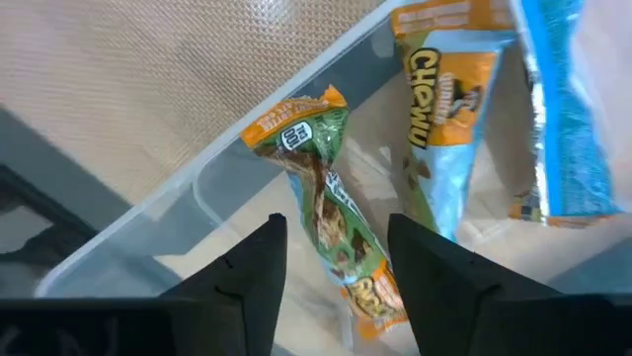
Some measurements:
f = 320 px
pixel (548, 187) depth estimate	12.5 centimeters
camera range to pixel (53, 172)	16.0 centimeters
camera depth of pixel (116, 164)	15.9 centimeters
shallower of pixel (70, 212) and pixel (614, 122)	pixel (614, 122)
